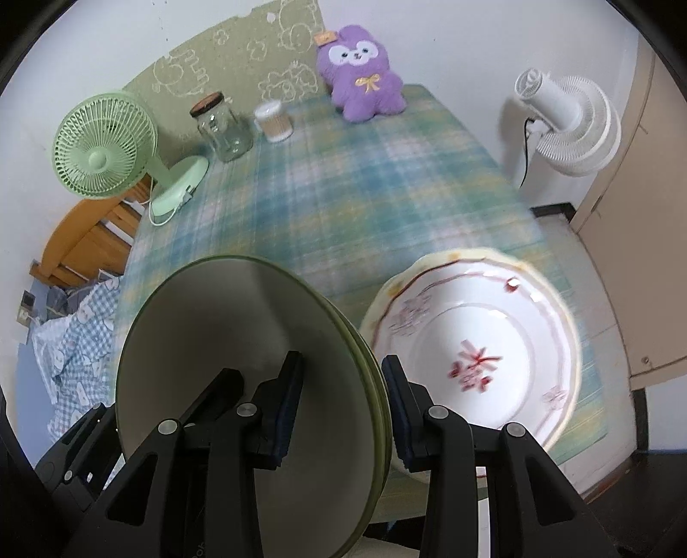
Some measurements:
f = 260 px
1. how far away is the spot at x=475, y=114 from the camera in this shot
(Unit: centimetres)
53.7
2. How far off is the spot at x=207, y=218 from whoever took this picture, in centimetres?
39.8
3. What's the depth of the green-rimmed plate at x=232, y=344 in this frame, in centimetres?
12.2
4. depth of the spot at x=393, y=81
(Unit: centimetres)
35.6
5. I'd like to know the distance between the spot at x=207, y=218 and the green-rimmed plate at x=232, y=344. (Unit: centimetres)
36.1
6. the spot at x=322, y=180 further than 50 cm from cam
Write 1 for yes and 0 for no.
0
